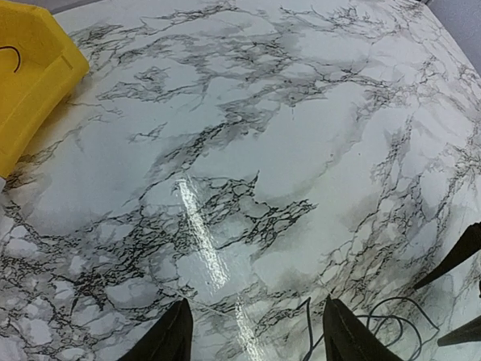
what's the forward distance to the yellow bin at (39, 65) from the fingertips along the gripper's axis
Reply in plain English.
Projected onto the approach axis, the distance from the fingertips to the yellow bin at (39, 65) comes to 0.162 m.

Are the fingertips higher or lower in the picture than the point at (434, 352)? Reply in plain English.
The fingertips are higher in the picture.

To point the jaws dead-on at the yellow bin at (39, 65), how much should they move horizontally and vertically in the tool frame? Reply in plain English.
Centering the claw on the yellow bin at (39, 65) means moving it 0.217 m to the left and 0.101 m up.

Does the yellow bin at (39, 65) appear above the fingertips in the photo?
Yes.

